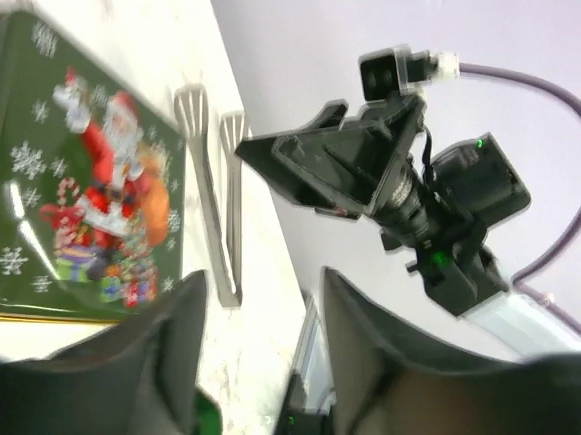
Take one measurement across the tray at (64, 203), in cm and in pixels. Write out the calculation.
Real size ~ 16.7 cm
Opposite edges: (62, 320), (63, 35)
Apparent size = sqrt((63 - 62)**2 + (320 - 35)**2) = 285 px
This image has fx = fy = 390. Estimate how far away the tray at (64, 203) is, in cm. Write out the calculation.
Depth = focal length * real size / apparent size = 390 * 16.7 / 285 = 22.9 cm
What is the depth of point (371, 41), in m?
0.602
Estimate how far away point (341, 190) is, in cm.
27.4
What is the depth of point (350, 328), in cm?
9.5
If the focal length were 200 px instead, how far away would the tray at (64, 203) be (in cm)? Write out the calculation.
Depth = focal length * real size / apparent size = 200 * 16.7 / 285 = 11.7 cm
